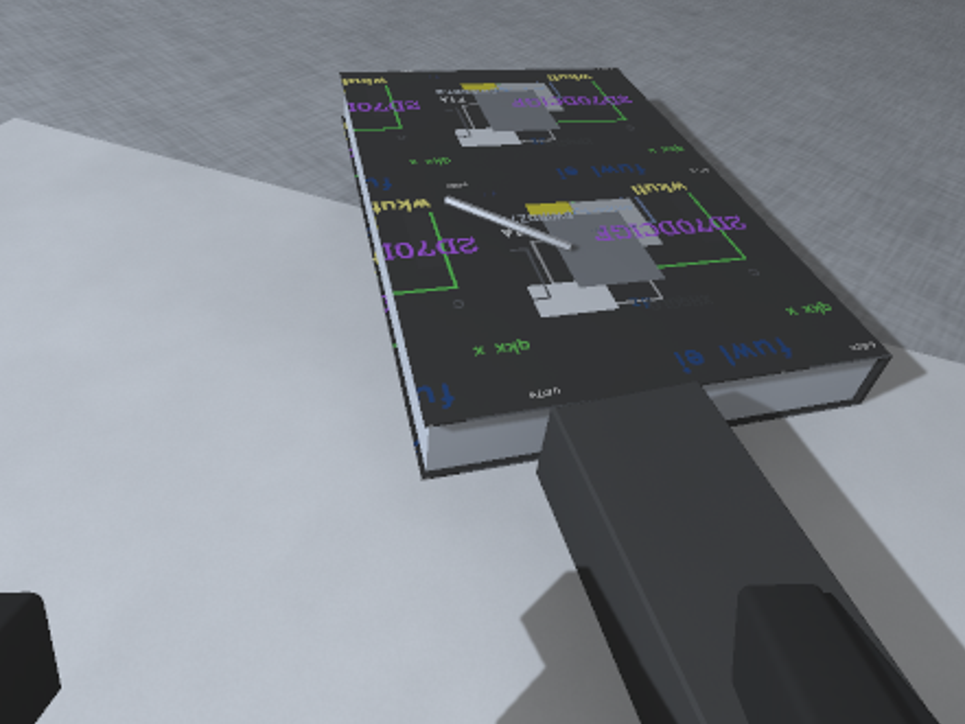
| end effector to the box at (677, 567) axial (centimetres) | 5 |
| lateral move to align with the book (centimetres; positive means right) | +4 |
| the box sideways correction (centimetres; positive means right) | +5 |
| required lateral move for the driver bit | right |
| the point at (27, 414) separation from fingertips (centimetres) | 16 |
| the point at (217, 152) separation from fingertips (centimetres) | 27 |
